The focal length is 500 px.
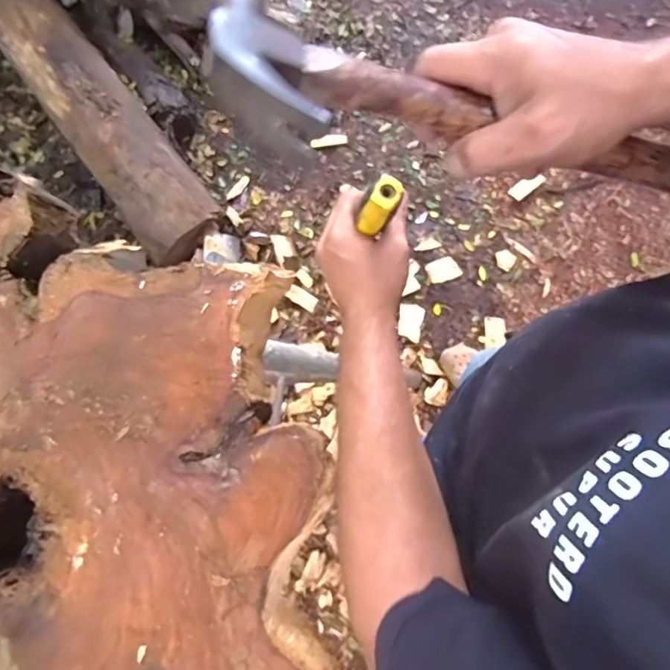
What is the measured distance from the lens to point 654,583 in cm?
19.1

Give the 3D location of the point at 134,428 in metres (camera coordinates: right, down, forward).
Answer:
(-0.211, 0.098, 0.519)

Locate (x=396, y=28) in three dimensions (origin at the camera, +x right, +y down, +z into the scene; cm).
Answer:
(19.9, -100.9, 162.4)

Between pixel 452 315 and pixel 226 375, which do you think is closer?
pixel 226 375

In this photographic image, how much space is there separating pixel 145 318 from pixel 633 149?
0.459m

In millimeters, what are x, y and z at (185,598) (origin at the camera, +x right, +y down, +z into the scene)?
(-146, 254, 490)

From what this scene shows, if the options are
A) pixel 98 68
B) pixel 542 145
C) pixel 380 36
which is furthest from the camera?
pixel 380 36

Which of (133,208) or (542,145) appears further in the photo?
(133,208)

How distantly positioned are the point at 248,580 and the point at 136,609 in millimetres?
113

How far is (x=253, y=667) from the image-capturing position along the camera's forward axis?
0.476m

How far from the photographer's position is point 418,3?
1.651 meters

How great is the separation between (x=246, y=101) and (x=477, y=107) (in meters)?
1.403

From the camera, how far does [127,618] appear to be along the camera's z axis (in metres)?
0.487

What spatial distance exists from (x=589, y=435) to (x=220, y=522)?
0.360m

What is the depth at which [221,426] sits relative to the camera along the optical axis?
0.516 m

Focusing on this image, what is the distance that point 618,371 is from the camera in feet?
0.927

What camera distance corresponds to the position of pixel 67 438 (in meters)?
0.520

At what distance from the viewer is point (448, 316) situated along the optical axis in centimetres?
149.6

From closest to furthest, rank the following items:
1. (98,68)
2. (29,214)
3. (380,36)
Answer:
1. (29,214)
2. (98,68)
3. (380,36)

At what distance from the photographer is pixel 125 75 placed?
4.727ft

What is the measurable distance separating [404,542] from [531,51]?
300mm

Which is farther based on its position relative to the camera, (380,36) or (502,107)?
(380,36)

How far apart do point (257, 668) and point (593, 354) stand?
0.409m
